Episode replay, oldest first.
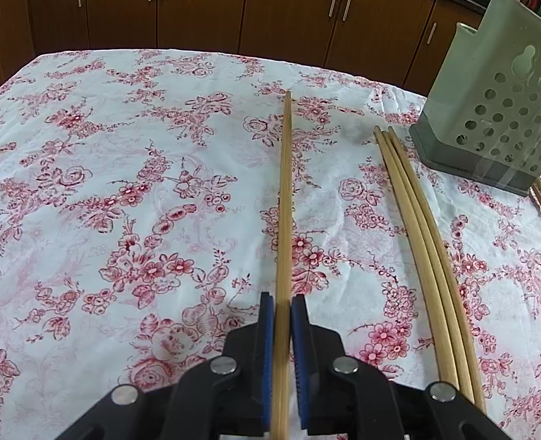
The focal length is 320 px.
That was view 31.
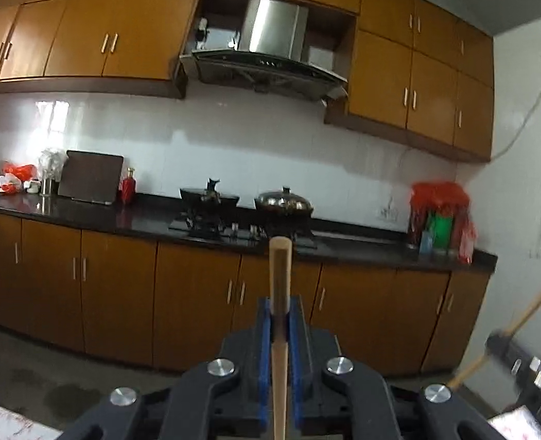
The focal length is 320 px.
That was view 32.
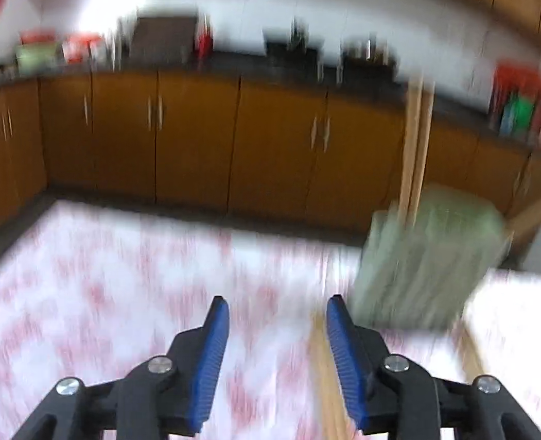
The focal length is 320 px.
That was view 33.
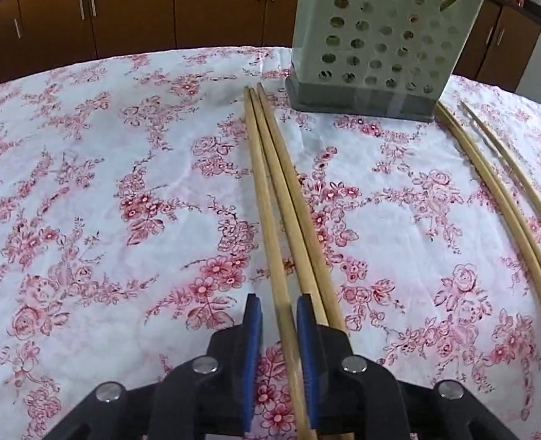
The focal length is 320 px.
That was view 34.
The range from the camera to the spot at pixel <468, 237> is 16.2 cm.
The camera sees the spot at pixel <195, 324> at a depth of 12.3 cm.
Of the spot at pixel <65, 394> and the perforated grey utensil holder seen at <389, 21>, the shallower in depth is the spot at pixel <65, 394>.
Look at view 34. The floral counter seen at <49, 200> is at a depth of 15.7 cm.
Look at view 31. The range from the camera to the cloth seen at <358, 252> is 15.4 cm.
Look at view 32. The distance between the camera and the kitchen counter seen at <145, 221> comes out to 146.9 cm.
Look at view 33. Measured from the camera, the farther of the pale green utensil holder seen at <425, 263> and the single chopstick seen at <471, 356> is the single chopstick.
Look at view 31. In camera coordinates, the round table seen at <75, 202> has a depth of 14.7 cm.
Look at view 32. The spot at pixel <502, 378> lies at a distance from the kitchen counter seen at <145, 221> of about 220.0 cm.
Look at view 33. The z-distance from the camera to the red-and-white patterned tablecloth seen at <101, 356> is 23.6 cm.
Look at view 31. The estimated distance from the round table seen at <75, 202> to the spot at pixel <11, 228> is 4.2 cm.
